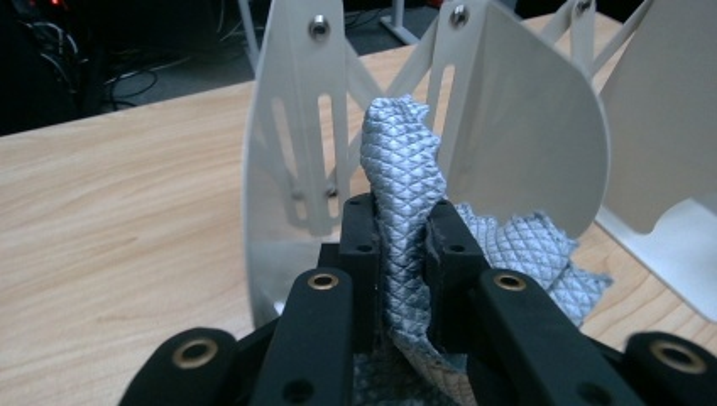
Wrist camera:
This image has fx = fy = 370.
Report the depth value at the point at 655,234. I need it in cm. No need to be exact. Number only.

27

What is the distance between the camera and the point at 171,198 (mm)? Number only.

293

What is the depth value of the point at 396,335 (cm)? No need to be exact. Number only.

9

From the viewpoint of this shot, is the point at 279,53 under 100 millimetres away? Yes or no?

No.

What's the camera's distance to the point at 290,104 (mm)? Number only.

179

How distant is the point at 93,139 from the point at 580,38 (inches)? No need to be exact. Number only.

16

